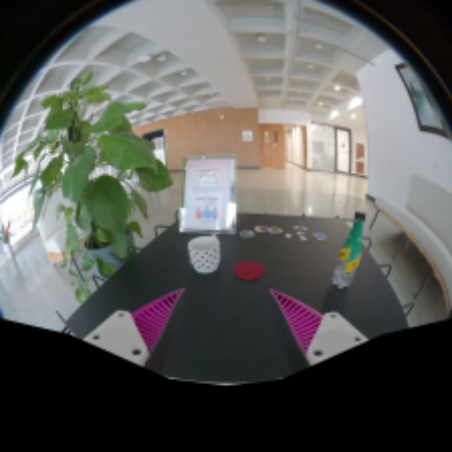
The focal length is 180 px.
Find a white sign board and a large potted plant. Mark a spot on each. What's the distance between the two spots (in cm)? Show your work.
White sign board: at (208, 194), depth: about 72.4 cm
Large potted plant: at (85, 172), depth: about 37.2 cm
Difference in the image plane: about 34.1 cm
Depth difference = 72.4 - 37.2 = 35.2 cm
Distance = sqrt(difference in the image plane^2 + depth difference^2) = sqrt(34.1^2 + 35.2^2) = 49.0 cm
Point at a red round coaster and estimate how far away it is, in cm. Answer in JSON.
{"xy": [249, 271], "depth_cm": 49.0}
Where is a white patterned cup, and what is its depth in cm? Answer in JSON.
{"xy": [204, 255], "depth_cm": 46.3}
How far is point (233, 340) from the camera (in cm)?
28.5
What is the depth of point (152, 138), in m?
7.286
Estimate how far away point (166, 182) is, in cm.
88.0
